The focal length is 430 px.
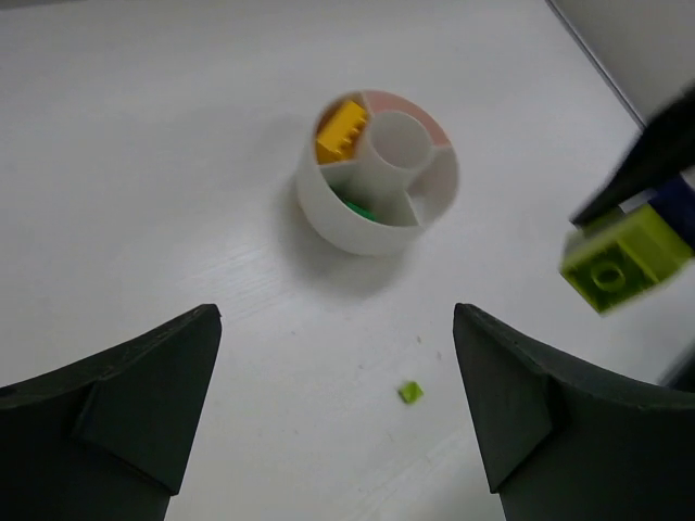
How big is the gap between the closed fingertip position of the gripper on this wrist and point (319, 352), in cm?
26.5

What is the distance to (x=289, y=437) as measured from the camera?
1.217ft

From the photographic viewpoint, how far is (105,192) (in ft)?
1.28

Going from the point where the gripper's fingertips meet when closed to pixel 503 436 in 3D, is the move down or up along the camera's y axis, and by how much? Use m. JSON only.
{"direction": "down", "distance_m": 0.025}

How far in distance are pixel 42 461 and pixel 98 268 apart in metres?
0.35

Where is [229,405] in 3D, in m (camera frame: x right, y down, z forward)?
(-0.104, 0.119, 0.364)

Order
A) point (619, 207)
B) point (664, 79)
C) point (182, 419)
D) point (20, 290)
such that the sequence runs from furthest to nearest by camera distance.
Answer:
point (664, 79), point (20, 290), point (619, 207), point (182, 419)

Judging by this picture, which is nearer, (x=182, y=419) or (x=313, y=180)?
(x=182, y=419)

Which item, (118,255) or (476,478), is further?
(476,478)

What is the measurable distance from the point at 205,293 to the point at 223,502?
17.5 centimetres

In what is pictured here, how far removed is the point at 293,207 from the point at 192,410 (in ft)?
1.11

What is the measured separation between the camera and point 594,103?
0.68 metres

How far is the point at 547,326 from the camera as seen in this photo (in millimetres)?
502

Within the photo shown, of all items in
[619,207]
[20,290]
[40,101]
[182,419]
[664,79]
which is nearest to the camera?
[182,419]

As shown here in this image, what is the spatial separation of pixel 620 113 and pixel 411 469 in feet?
2.19

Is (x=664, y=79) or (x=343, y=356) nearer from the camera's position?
(x=343, y=356)

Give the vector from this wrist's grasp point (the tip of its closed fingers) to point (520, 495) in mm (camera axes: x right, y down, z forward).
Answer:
(43, 34, -57)

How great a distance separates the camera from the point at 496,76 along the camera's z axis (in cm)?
62.7

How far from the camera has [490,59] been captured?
25.05 inches

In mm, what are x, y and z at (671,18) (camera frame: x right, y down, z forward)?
(510, -393, 670)

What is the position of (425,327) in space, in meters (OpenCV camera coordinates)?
(0.079, 0.064, 0.450)

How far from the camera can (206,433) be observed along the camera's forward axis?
351mm

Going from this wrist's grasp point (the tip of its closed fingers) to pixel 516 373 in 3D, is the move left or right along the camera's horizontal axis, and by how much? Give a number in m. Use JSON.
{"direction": "right", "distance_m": 0.042}

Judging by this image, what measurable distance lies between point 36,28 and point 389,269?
0.43 m

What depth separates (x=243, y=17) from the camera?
511 millimetres

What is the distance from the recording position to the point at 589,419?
6.5 cm

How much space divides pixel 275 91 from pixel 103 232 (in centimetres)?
24.5
